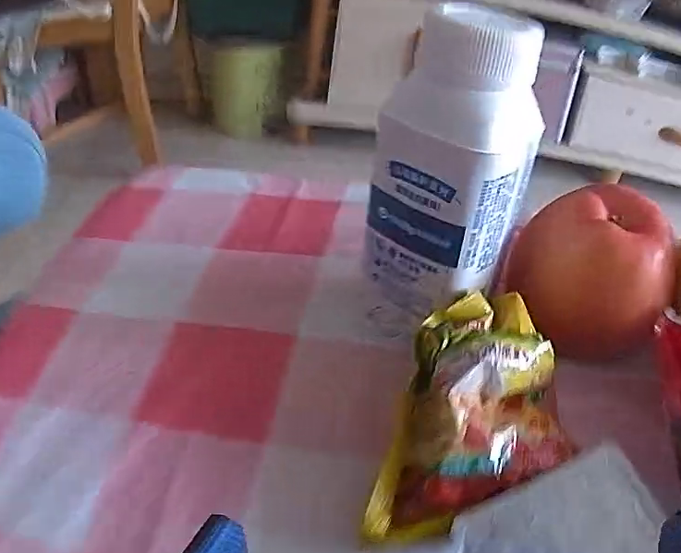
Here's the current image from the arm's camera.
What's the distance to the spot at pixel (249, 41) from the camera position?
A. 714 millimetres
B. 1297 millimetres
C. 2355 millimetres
B.
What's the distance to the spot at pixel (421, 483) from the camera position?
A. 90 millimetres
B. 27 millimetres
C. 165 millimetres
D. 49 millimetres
C.
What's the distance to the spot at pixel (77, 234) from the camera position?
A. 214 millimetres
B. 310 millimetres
B.
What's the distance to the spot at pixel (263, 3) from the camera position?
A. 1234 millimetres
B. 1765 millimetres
A.
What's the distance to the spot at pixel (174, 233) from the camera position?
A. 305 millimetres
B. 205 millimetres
A.
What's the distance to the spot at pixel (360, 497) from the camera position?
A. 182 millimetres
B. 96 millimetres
A.
